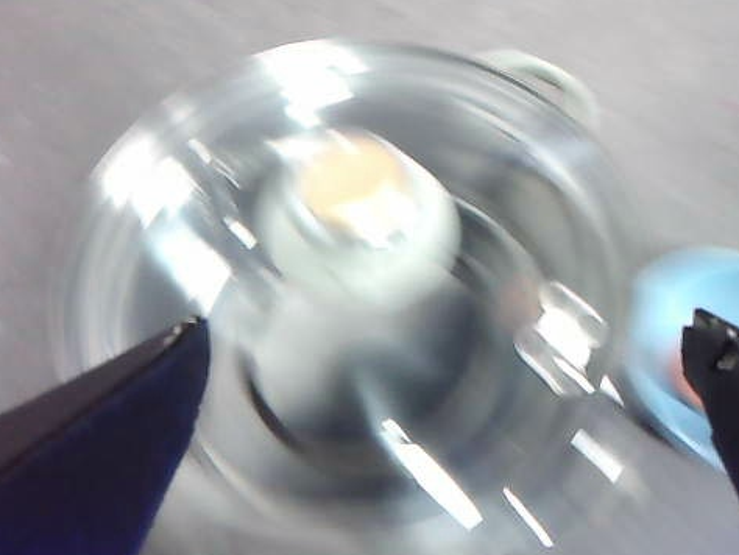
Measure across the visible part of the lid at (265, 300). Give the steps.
Real span ≈ 23.2 cm
Edge pixels: (62, 295), (623, 309)
Apparent span = √((623 − 62)² + (309 − 295)²) = 561 px
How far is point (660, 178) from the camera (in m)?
0.487
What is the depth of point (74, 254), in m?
0.291
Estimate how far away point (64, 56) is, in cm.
52.6
